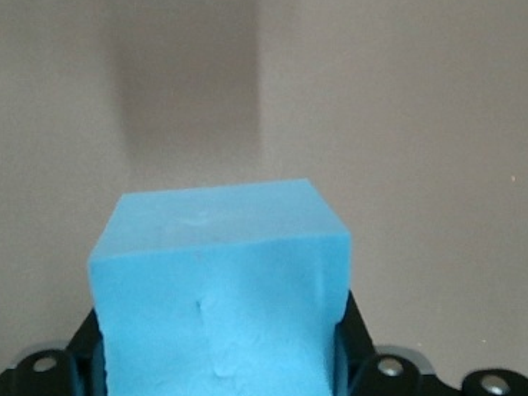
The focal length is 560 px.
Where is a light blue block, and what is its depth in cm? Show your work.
Pixel: (219, 283)
Opposite edges: (99, 320), (338, 320)
Span in the image = 338 - 99 = 239 px
True span ≈ 5.7 cm
Depth = focal length * true span / span in the image = 560 * 5.7 / 239 = 13.4 cm
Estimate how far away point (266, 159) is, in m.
0.275
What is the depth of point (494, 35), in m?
0.278
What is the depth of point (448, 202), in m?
0.297
